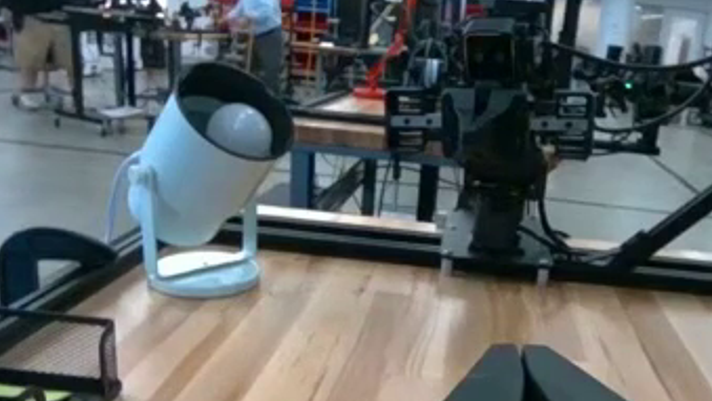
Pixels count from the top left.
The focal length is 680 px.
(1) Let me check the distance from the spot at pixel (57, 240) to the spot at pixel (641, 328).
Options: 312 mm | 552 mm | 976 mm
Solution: 552 mm
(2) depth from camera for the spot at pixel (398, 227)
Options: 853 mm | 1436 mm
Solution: 853 mm
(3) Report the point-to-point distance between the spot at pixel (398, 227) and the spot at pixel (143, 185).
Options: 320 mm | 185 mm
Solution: 320 mm
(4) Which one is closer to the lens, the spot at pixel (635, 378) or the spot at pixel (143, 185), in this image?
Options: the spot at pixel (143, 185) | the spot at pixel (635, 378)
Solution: the spot at pixel (635, 378)
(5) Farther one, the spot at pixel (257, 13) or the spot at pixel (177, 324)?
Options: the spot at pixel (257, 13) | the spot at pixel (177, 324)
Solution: the spot at pixel (257, 13)
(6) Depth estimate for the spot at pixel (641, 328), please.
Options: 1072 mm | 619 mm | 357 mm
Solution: 619 mm
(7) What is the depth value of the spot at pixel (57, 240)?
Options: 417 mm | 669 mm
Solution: 669 mm
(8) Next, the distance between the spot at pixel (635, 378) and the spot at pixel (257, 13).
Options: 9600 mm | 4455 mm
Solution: 4455 mm
